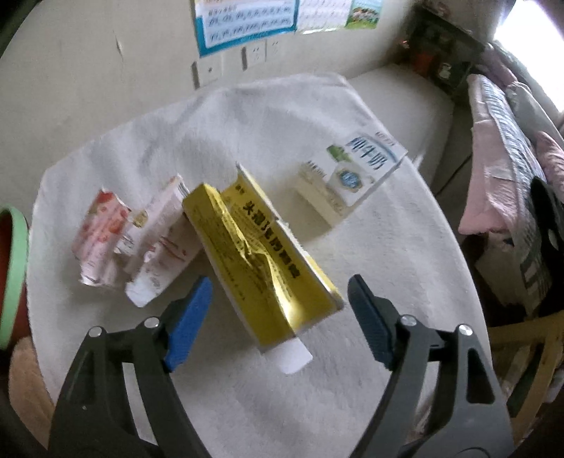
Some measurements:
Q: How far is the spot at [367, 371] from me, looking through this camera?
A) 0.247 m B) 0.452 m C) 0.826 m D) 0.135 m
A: D
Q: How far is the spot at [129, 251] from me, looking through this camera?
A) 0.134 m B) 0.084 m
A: A
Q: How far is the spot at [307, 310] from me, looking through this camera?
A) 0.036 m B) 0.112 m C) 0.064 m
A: B
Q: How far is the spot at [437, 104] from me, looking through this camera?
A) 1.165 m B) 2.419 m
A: A
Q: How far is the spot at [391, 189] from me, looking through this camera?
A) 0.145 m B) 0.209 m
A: B
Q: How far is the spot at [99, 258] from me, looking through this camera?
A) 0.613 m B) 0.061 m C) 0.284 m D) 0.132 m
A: D
